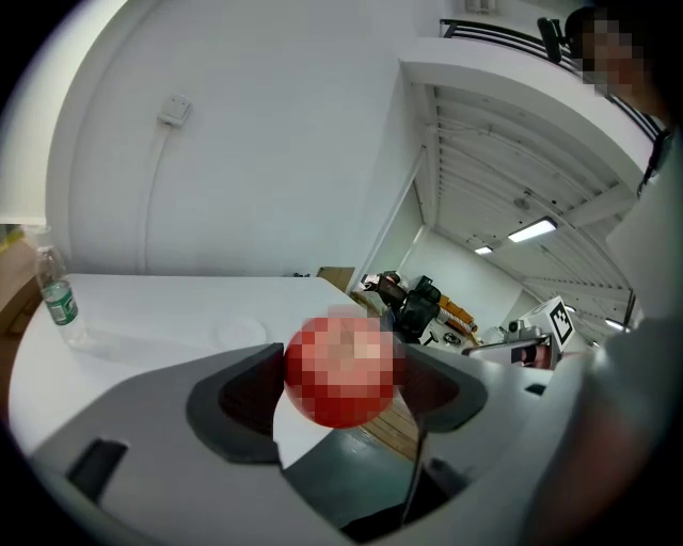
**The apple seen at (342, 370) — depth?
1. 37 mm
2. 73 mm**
2

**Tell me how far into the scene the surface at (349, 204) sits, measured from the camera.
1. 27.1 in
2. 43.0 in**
2

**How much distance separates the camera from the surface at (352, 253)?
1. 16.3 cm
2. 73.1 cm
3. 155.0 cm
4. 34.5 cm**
3

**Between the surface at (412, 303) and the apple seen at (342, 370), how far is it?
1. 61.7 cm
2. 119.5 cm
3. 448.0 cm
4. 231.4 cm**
4

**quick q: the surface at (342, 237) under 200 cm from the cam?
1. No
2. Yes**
2

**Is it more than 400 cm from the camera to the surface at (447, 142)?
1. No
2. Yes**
1

